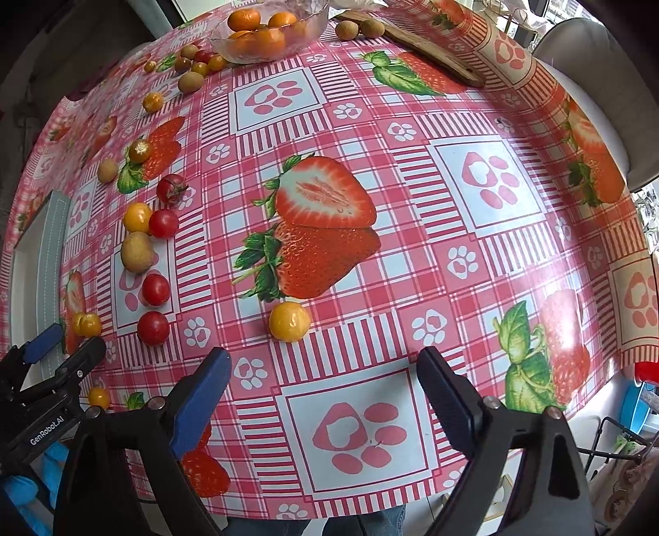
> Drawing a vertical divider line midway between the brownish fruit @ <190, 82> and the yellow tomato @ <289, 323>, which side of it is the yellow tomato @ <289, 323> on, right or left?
Right
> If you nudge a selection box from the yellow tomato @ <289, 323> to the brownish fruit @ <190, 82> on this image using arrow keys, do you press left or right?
Left
